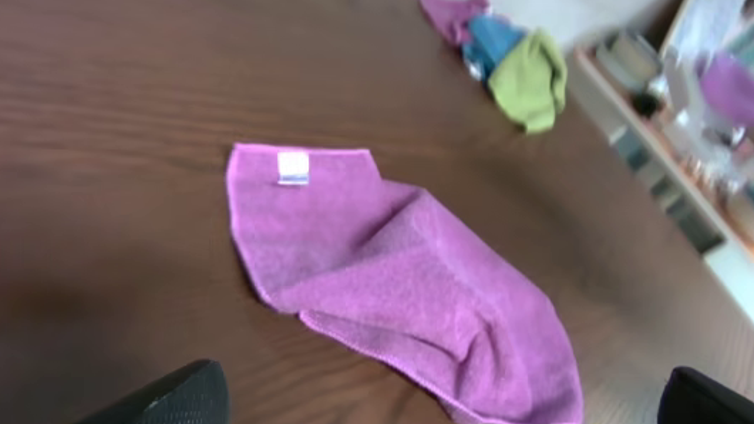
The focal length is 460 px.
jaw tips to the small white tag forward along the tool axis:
25.1 centimeters
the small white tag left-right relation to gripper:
left
